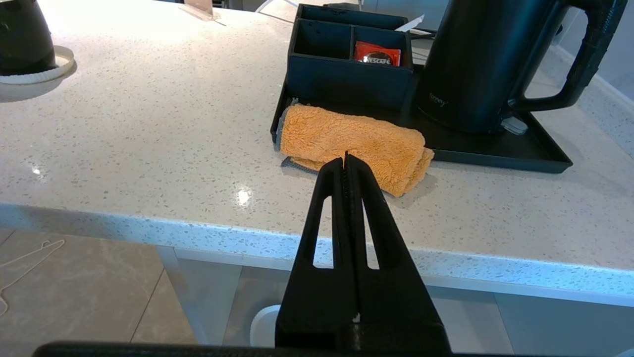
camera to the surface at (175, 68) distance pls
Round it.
0.47 m
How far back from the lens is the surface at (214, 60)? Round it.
0.49 m
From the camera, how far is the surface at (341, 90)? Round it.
0.43 m
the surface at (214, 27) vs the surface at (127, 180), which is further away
The surface at (214, 27)
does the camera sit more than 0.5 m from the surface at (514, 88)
No
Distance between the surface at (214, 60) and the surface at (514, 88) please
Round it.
0.42 m
